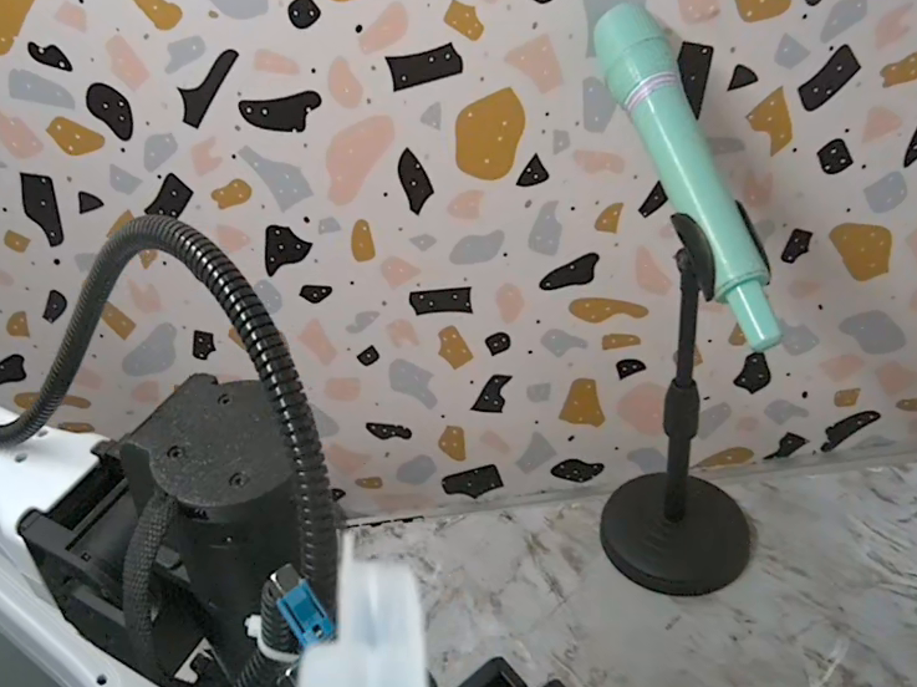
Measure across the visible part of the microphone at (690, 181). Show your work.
Real size: about 23.1 cm
Endpoints: (613, 8), (764, 348)
Size in pixels = sqrt((764 - 613)^2 + (348 - 8)^2) = 372 px
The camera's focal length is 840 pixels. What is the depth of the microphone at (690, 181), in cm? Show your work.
Depth = focal length * real size / size in pixels = 840 * 23.1 / 372 = 52.2 cm
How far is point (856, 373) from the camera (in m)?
0.745
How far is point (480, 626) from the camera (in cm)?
65.9
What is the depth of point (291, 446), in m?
0.229
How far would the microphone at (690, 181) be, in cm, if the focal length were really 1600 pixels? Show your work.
Depth = focal length * real size / size in pixels = 1600 * 23.1 / 372 = 99.4 cm
